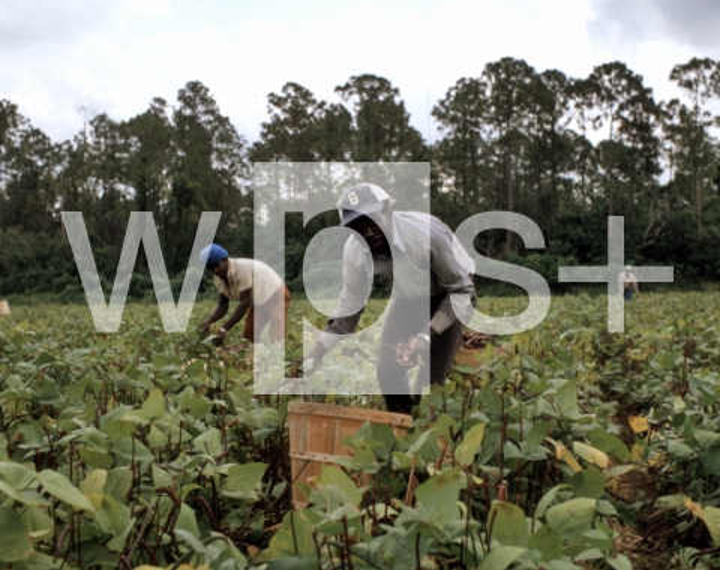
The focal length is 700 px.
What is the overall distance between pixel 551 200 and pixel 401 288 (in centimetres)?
4036

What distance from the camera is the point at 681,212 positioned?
38278 millimetres

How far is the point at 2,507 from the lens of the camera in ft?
4.04

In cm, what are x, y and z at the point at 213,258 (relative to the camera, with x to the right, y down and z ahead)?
(-135, -24, 651)

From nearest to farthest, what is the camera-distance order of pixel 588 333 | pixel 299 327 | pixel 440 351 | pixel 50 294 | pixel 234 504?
1. pixel 234 504
2. pixel 440 351
3. pixel 588 333
4. pixel 299 327
5. pixel 50 294

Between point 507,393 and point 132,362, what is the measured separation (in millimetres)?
2367

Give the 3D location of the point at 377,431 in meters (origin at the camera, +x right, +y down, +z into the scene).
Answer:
(0.05, 0.41, 1.99)

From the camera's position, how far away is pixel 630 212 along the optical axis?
4043cm

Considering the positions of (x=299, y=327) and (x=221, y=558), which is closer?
(x=221, y=558)

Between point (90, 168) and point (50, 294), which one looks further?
point (90, 168)

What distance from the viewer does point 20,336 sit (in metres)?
5.25

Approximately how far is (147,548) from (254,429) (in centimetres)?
127

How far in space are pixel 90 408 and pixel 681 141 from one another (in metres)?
47.0

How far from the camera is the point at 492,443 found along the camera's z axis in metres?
2.05

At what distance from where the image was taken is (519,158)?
45.5 m

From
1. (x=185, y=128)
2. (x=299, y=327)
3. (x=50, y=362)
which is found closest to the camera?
(x=50, y=362)

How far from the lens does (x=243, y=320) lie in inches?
308

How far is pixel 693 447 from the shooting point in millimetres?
2411

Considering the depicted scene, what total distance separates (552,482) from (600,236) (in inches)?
1478

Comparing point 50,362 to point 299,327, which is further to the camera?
point 299,327

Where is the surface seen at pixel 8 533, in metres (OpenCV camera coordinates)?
(-0.60, 0.43, 1.21)

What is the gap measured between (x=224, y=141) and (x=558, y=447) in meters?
46.4

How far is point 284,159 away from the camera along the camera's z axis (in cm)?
4287
